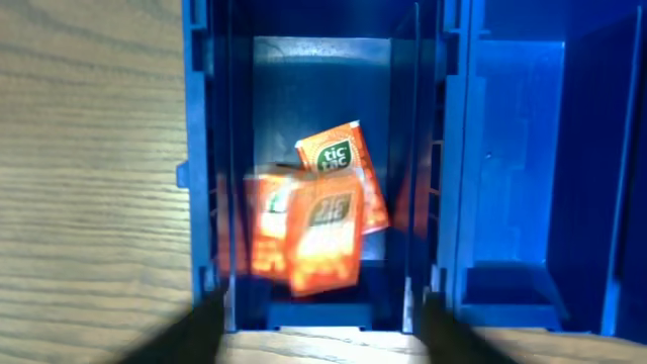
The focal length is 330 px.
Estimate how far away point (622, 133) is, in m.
0.154
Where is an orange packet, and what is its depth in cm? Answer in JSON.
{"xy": [327, 207], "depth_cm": 15.3}
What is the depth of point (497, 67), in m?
0.191
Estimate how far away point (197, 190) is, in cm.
11.0
